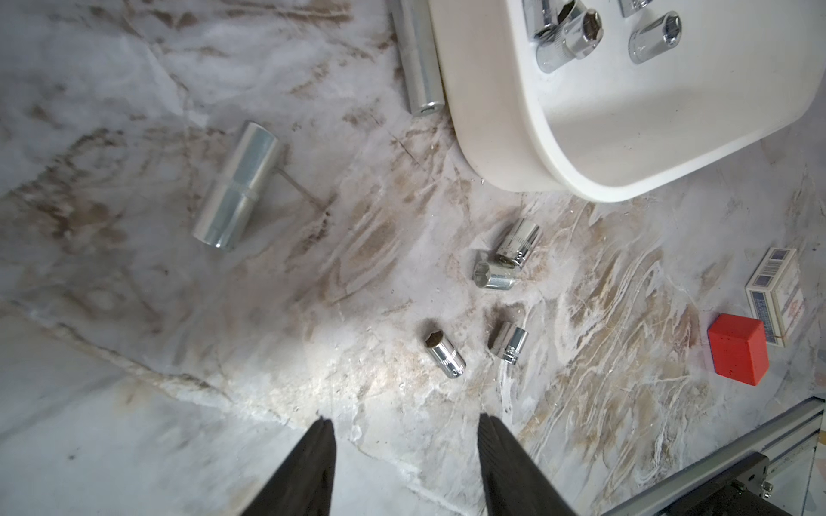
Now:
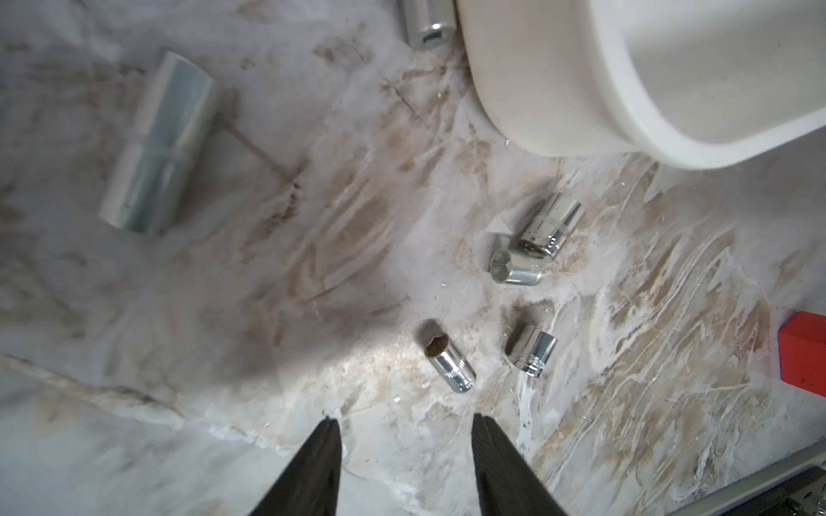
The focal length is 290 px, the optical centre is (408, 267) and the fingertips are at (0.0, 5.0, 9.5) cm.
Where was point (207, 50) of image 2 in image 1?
[269, 117]
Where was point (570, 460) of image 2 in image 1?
[546, 443]
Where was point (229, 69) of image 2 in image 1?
[284, 130]
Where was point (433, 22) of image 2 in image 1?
[429, 101]
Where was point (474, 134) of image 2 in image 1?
[458, 175]
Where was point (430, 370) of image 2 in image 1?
[429, 361]
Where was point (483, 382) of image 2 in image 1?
[471, 372]
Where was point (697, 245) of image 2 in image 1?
[633, 259]
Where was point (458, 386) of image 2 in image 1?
[452, 372]
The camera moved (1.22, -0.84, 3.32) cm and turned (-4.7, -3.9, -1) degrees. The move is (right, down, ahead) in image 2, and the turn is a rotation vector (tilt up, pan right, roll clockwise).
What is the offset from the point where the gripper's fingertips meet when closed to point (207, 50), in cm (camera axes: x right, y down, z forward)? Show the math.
Match in image 1: (269, 117)
Lens distortion: small
With the camera's turn undone = (269, 117) rotated by (4.7, 3.9, 1) degrees = (290, 88)
Disparity in x = 290 − 207 = 83 px
Pixels from centre = 290 − 408 = -118 px
Depth = (focal length × move right − pixels from centre × move ahead) ÷ disparity = (290 × 1.22 − (-118) × 3.32) ÷ 83 = (353.8 − (-391.76)) ÷ 83 = 745.56 ÷ 83 = 9.0 cm
Right of the camera ≈ -6.2 cm
Down from the camera ≈ -6.3 cm
Offset = (right, down, depth) − fingertips = (-6.2, -6.3, 9.0) − (0.0, 5.0, 9.5) = (-6.2, -11.3, -0.5) cm
Between the fingers? no
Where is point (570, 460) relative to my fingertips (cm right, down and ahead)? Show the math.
Match in image 1: (546, 443)
Lens distortion: small
With the camera's turn undone = (546, 443) rotated by (4.7, 3.9, 1) degrees = (561, 420)
Disparity in y = 420 − 460 = -40 px
Pixels from centre = 420 − 267 = 153 px
Depth = (focal length × move down − pixels from centre × move ahead) ÷ disparity = (290 × (-0.84) − 153 × 3.32) ÷ (-40) = (-243.6 − 507.96) ÷ (-40) = -751.56 ÷ (-40) = 18.8 cm
Right of the camera ≈ 10.5 cm
Down from the camera ≈ 11.7 cm
Offset = (right, down, depth) − fingertips = (10.5, 11.7, 18.8) − (0.0, 5.0, 9.5) = (10.5, 6.7, 9.3) cm
Between the fingers? no
